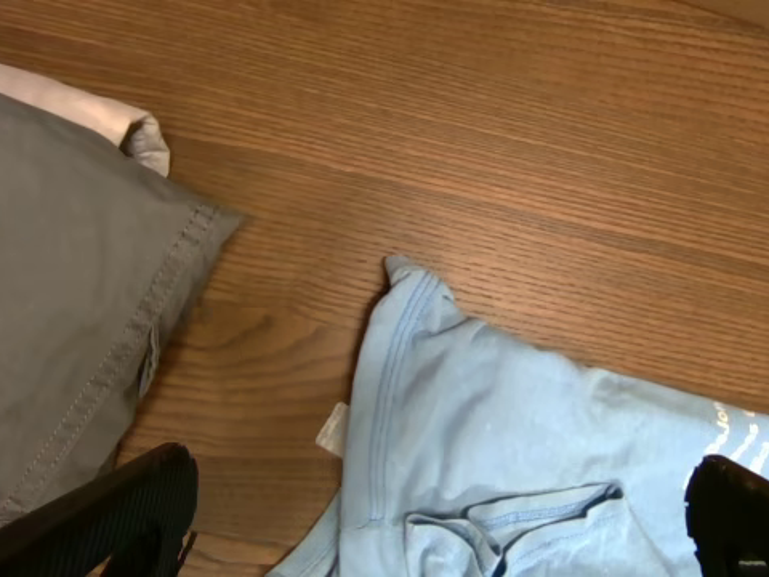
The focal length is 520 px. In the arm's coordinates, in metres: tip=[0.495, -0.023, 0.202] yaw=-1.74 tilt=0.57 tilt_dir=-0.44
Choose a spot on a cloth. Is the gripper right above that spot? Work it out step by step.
Cloth: pixel (128, 127)
Where the gripper would land: (382, 383)
Error right in the image ≈ -0.125 m
Error up in the image ≈ 0.123 m
Image right, in the arm's axes = (cos(yaw), sin(yaw)) = (cos(-1.74), sin(-1.74)) = (-0.168, -0.986)
Image up, in the arm's axes = (-sin(yaw), cos(yaw)) = (0.986, -0.168)
Move = error right × image right + error up × image up = -0.125 × (-0.168, -0.986) + 0.123 × (0.986, -0.168) = (0.142, 0.103) m
New position = tip + move = (0.495, -0.023) + (0.142, 0.103) = (0.637, 0.080) m
Length of the move = √(0.142² + 0.103²) = 0.175 m
Lined up (within 0.02 m)? 0.175 ≥ 0.02, so no
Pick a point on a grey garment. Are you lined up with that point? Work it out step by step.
Grey garment: pixel (76, 241)
Where the gripper would land: (382, 383)
Error right in the image ≈ -0.133 m
Error up in the image ≈ 0.062 m
Image right, in the arm's axes = (cos(yaw), sin(yaw)) = (cos(-1.74), sin(-1.74)) = (-0.168, -0.986)
Image up, in the arm's axes = (-sin(yaw), cos(yaw)) = (0.986, -0.168)
Move = error right × image right + error up × image up = -0.133 × (-0.168, -0.986) + 0.062 × (0.986, -0.168) = (0.083, 0.121) m
New position = tip + move = (0.495, -0.023) + (0.083, 0.121) = (0.578, 0.098) m
Length of the move = √(0.083² + 0.121²) = 0.147 m
Lined up (within 0.02 m)? 0.147 ≥ 0.02, so no
